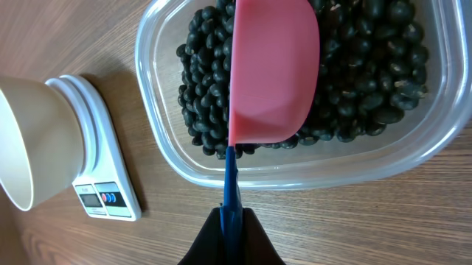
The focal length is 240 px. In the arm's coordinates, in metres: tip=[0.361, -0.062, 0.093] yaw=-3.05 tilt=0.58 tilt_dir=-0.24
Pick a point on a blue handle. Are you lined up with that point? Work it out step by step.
Blue handle: pixel (231, 208)
Where the gripper would land: (266, 187)
Error right in the picture ~ 0.007 m (measured in the arm's xy plane; from this camera angle, the point appears left of the landing spot)
Error up in the picture ~ 0.014 m (measured in the arm's xy plane; from this camera angle, the point appears below the landing spot)
Picture right, in the arm's axes = (cos(yaw), sin(yaw)) = (cos(-3.05), sin(-3.05)) = (-0.996, -0.091)
Picture up, in the arm's axes = (-sin(yaw), cos(yaw)) = (0.091, -0.996)
Move = error right * picture right + error up * picture up = 0.007 * (-0.996, -0.091) + 0.014 * (0.091, -0.996) = (-0.006, -0.015) m
Goal = tip + move = (0.361, -0.062) + (-0.006, -0.015) = (0.355, -0.077) m
Distance to move = sqrt((-0.006)**2 + (-0.015)**2) = 0.016 m
Lined up (within 0.02 m)? 0.016 < 0.02, so yes
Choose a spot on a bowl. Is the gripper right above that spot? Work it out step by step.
Bowl: pixel (330, 164)
Where the gripper would land: (266, 187)
Error right in the picture ~ 0.028 m
Error up in the picture ~ 0.018 m
Picture right, in the arm's axes = (cos(yaw), sin(yaw)) = (cos(-3.05), sin(-3.05)) = (-0.996, -0.091)
Picture up, in the arm's axes = (-sin(yaw), cos(yaw)) = (0.091, -0.996)
Move = error right * picture right + error up * picture up = 0.028 * (-0.996, -0.091) + 0.018 * (0.091, -0.996) = (-0.026, -0.020) m
Goal = tip + move = (0.361, -0.062) + (-0.026, -0.020) = (0.335, -0.082) m
Distance to move = sqrt((-0.026)**2 + (-0.020)**2) = 0.033 m
Lined up (within 0.02 m)? 0.033 >= 0.02, so no
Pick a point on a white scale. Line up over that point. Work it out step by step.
White scale: pixel (102, 183)
Where the gripper would land: (266, 187)
Error right in the picture ~ -0.275 m
Error up in the picture ~ -0.097 m
Picture right, in the arm's axes = (cos(yaw), sin(yaw)) = (cos(-3.05), sin(-3.05)) = (-0.996, -0.091)
Picture up, in the arm's axes = (-sin(yaw), cos(yaw)) = (0.091, -0.996)
Move = error right * picture right + error up * picture up = -0.275 * (-0.996, -0.091) + (-0.097) * (0.091, -0.996) = (0.265, 0.122) m
Goal = tip + move = (0.361, -0.062) + (0.265, 0.122) = (0.626, 0.060) m
Distance to move = sqrt(0.265**2 + 0.122**2) = 0.292 m
Already lined up (within 0.02 m)? 0.292 >= 0.02, so no
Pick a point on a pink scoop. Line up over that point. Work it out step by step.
Pink scoop: pixel (276, 34)
Where the gripper would land: (266, 187)
Error right in the picture ~ 0.002 m
Error up in the picture ~ 0.072 m
Picture right, in the arm's axes = (cos(yaw), sin(yaw)) = (cos(-3.05), sin(-3.05)) = (-0.996, -0.091)
Picture up, in the arm's axes = (-sin(yaw), cos(yaw)) = (0.091, -0.996)
Move = error right * picture right + error up * picture up = 0.002 * (-0.996, -0.091) + 0.072 * (0.091, -0.996) = (0.005, -0.072) m
Goal = tip + move = (0.361, -0.062) + (0.005, -0.072) = (0.366, -0.134) m
Distance to move = sqrt(0.005**2 + (-0.072)**2) = 0.072 m
Already lined up (within 0.02 m)? 0.072 >= 0.02, so no
